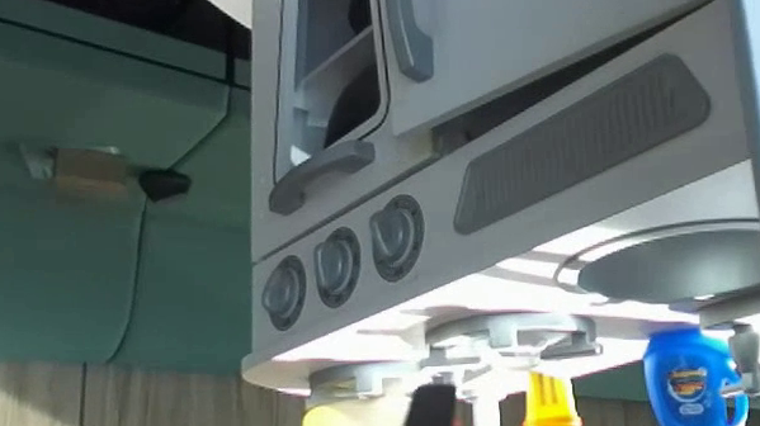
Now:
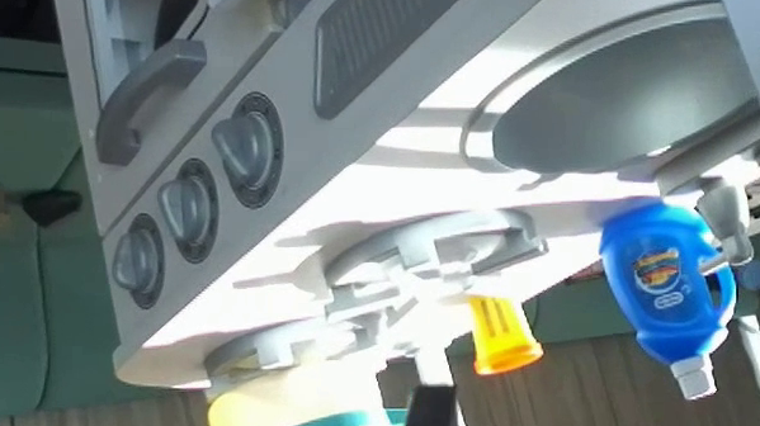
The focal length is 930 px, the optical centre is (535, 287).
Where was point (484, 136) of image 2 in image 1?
[573, 272]
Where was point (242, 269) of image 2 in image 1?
[368, 322]
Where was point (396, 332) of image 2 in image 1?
[466, 386]
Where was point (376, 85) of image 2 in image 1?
[503, 223]
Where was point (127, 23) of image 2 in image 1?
[308, 98]
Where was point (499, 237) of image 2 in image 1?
[566, 334]
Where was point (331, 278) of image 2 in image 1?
[431, 340]
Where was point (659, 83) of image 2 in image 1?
[713, 256]
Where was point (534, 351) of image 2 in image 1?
[574, 423]
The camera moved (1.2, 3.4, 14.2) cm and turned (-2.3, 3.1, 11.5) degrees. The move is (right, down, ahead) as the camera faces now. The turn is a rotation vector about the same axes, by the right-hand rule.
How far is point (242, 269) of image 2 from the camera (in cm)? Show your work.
In image 1: (368, 322)
Lens distortion: small
Without the rotation = (368, 322) rotated by (2.3, -3.1, -11.5) degrees = (323, 323)
Disparity in x = 323 - 242 = 81 px
Pixels from centre = 323 - 535 = -212 px
Depth = (focal length × move right - pixels from centre × move ahead) / disparity = (930 × 1.2 - (-212) × 14.2) / 81 = (1116 - (-3010.4)) / 81 = 4126.4 / 81 = 50.9 cm
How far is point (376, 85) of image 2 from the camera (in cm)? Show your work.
In image 1: (503, 223)
Lens distortion: small
Without the rotation = (503, 223) rotated by (2.3, -3.1, -11.5) degrees = (437, 198)
Disparity in y = 198 - 85 = 113 px
Pixels from centre = 198 - 287 = -89 px
Depth = (focal length × move down - pixels from centre × move ahead) / disparity = (930 × 3.4 - (-89) × 14.2) / 113 = (3162 - (-1263.8)) / 113 = 4425.8 / 113 = 39.2 cm
